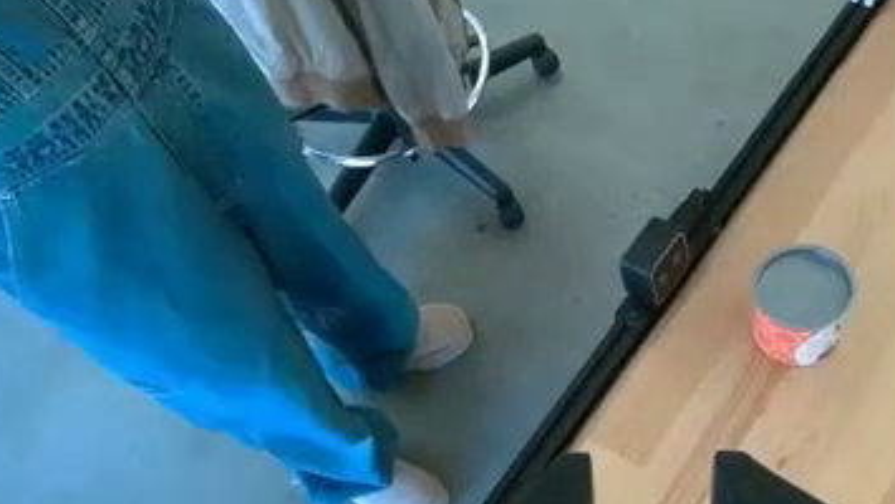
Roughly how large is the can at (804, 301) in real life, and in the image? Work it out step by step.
Actual size ≈ 8.1 cm
Endpoints: (804, 245), (804, 366)
Size in pixels = 366 − 245 = 121 px
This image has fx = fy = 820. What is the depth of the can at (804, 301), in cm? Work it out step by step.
Depth = focal length × actual size ÷ size in pixels = 820 × 8.1 ÷ 121 = 54.9 cm
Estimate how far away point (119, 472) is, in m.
1.536
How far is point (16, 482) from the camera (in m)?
1.566
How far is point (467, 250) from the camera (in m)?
1.628
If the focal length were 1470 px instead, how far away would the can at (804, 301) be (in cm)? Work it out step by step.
Depth = focal length × actual size ÷ size in pixels = 1470 × 8.1 ÷ 121 = 98.4 cm
